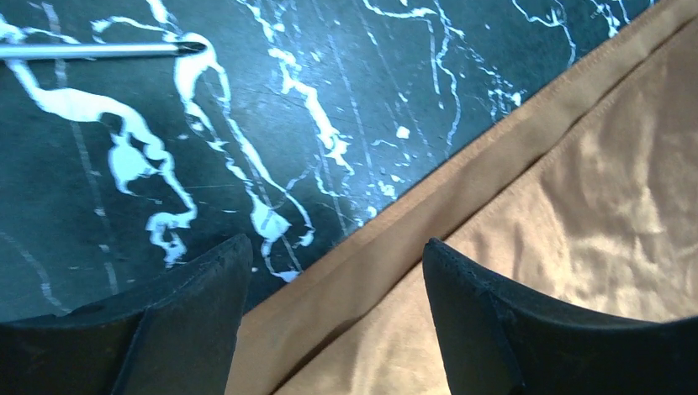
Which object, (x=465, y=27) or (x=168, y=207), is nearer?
(x=168, y=207)

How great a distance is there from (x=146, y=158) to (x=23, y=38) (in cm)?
5.5

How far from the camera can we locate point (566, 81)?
21.9 cm

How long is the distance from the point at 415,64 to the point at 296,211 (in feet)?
0.307

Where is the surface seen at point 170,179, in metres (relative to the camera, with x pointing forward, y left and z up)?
(0.148, 0.074, 0.007)

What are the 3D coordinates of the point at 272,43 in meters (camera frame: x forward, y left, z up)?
(0.155, 0.033, 0.066)

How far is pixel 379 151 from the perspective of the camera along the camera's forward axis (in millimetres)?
182

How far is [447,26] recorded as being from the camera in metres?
0.185

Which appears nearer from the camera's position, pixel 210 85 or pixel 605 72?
pixel 210 85

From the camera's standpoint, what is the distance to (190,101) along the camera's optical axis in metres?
0.146

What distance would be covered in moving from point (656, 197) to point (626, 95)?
87 millimetres

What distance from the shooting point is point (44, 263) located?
0.135 meters

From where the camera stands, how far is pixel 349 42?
0.168m

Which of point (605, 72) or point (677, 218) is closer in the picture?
point (605, 72)

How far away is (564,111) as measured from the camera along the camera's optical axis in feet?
0.728

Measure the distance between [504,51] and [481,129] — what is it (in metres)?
0.044

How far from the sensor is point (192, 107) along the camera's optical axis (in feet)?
0.481
